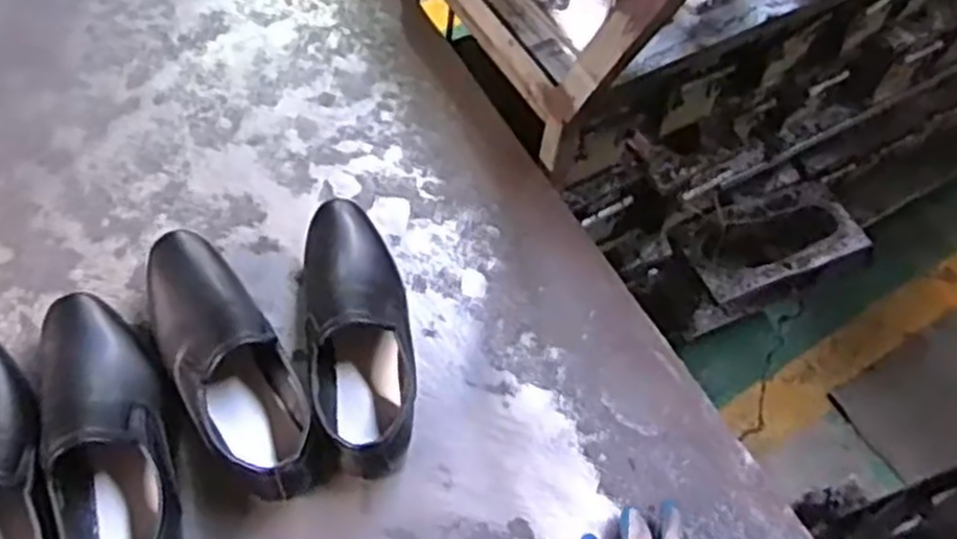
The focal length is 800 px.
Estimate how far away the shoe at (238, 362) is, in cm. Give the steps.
Opposite edges: (162, 235), (294, 496)
True size across the line of sight ≈ 27.6 cm
Apparent size = √((294 - 162)² + (496 - 235)²) = 292 px
Distance from the camera = focal length · true size / apparent size = 800 · 27.6 / 292 = 75.6 cm
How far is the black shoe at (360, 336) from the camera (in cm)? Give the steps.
Opposite edges: (349, 200), (369, 477)
True size across the line of sight ≈ 27.1 cm
Apparent size = √((369 - 349)² + (477 - 200)²) = 278 px
Distance from the camera = focal length · true size / apparent size = 800 · 27.1 / 278 = 78.0 cm
